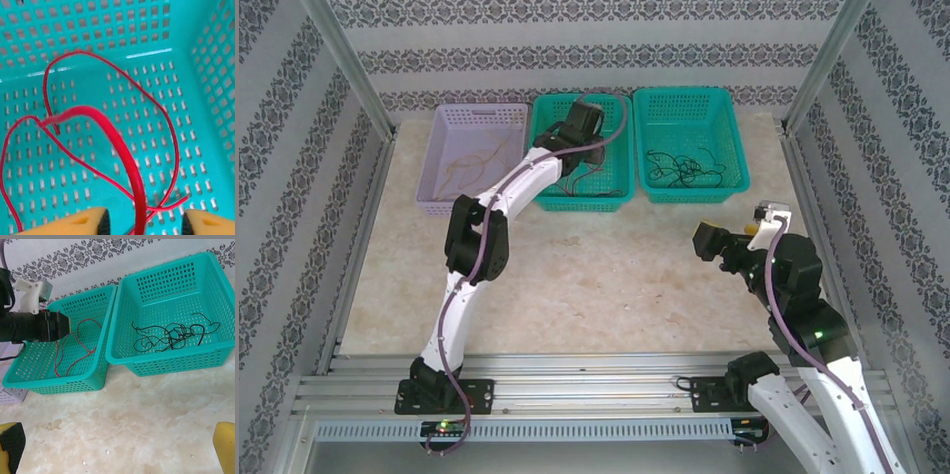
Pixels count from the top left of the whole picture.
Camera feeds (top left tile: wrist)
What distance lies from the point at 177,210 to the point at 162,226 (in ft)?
0.057

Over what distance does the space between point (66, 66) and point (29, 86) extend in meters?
0.040

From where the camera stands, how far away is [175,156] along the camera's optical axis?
7.94 inches

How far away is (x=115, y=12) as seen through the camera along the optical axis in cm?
22.6

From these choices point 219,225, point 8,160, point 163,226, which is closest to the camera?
point 219,225

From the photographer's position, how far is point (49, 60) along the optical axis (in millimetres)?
254

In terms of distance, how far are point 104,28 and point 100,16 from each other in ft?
0.042

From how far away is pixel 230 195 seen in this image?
0.643 ft

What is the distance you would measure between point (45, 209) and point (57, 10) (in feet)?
0.526

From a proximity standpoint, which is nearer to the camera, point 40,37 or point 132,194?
point 132,194

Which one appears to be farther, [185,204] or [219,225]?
[185,204]

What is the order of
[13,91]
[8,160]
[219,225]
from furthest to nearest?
1. [13,91]
2. [8,160]
3. [219,225]

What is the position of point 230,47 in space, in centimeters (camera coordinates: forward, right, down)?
(19.0, 8.5, -5.3)

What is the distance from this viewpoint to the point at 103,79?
10.00 inches

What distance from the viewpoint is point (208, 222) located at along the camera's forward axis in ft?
0.250

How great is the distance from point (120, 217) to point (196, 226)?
138 millimetres

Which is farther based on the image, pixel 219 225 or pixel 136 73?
pixel 136 73

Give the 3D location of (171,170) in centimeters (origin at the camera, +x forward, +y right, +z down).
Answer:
(21.5, 4.6, 4.5)

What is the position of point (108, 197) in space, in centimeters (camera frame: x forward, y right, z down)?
(21.0, -0.7, 6.5)

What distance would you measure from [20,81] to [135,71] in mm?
111

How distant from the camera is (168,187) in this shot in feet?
0.663

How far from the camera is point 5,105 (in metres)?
0.251

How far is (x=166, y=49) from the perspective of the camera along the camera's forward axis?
0.259m
